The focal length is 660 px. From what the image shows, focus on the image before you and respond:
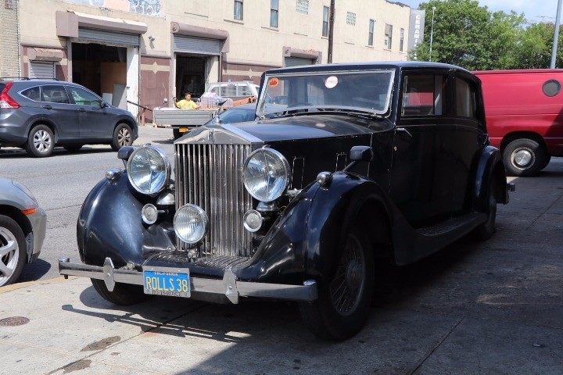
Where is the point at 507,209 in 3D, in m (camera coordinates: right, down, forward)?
(3.34, 0.33, 9.71)

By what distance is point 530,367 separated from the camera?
3932 millimetres

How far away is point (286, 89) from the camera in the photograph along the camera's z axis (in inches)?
246

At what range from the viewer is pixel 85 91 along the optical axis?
1684 centimetres

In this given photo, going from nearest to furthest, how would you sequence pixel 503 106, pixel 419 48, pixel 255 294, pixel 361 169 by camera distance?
pixel 255 294 → pixel 361 169 → pixel 503 106 → pixel 419 48

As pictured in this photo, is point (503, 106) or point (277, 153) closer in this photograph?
point (277, 153)

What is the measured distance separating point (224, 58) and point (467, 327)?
28.7 metres

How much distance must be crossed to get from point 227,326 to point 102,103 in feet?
45.0

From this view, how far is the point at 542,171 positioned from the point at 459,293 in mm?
10765

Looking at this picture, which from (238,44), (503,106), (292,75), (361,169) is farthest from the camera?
(238,44)

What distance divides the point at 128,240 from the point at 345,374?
186 cm

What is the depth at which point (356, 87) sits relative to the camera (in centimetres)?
586

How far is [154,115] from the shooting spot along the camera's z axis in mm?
19609

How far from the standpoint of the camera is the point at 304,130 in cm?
497

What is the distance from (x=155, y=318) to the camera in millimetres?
4934

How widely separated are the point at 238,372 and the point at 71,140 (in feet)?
45.1

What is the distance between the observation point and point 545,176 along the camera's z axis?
14.3 metres

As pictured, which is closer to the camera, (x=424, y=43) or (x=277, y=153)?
(x=277, y=153)

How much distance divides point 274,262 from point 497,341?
5.25ft

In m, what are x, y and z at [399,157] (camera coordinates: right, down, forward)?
(1.02, -0.26, 5.70)

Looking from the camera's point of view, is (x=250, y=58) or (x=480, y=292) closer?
(x=480, y=292)

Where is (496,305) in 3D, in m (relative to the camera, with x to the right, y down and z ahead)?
(1.68, 0.92, 5.14)

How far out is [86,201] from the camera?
5.01 metres
